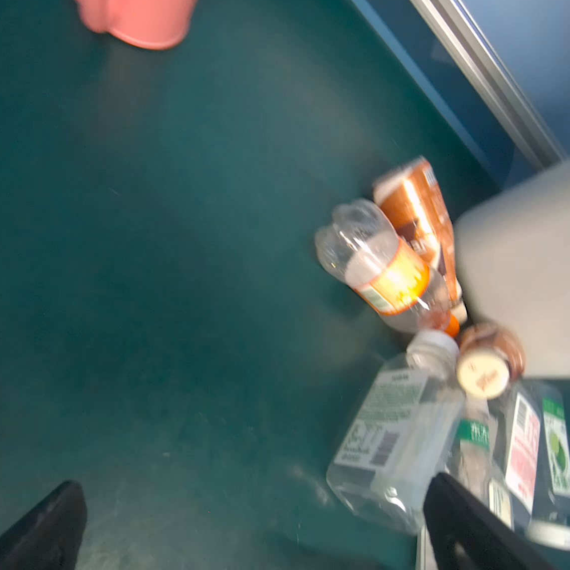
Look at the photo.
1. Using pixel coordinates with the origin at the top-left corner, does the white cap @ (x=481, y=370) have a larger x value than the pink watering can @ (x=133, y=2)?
yes
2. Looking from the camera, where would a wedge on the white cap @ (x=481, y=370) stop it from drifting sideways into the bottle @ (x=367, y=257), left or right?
left
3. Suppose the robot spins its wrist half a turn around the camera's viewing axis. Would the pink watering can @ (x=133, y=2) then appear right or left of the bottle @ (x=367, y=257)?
right
